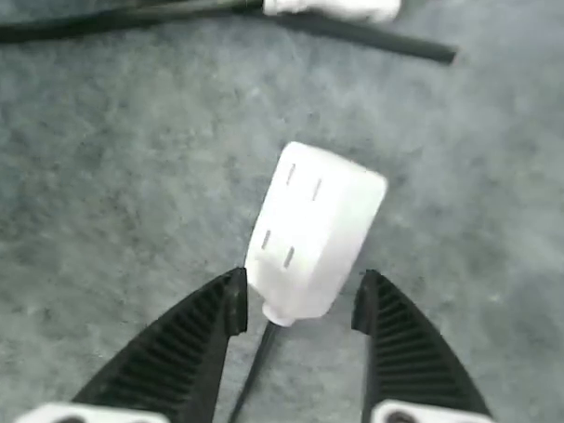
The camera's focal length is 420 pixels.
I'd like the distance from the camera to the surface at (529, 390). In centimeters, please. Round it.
17
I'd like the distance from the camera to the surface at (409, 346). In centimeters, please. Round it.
9
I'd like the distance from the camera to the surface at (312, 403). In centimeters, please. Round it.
16
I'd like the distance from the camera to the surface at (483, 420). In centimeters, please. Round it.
7
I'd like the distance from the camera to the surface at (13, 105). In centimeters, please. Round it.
13
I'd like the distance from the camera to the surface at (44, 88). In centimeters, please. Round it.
13
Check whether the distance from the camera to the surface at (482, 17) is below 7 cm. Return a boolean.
false
